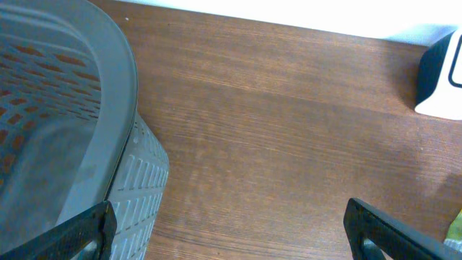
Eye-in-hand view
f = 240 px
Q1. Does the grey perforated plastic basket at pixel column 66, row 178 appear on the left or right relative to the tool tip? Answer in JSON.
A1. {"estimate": "left"}

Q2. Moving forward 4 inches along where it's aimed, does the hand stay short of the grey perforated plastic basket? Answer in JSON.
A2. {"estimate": true}

